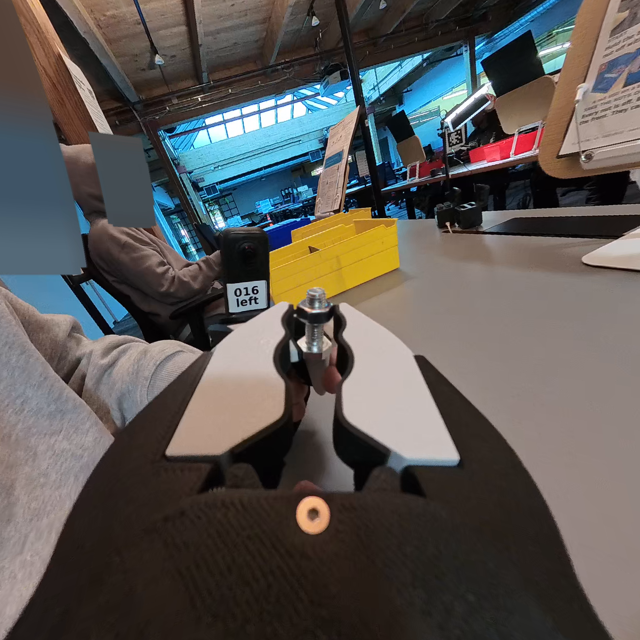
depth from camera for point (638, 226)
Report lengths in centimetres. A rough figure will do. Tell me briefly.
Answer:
Approximately 45 centimetres.
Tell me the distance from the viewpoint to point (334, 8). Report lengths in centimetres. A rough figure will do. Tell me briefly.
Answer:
Around 445 centimetres.
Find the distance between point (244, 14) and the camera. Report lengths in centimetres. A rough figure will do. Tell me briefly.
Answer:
It's 389 centimetres away.
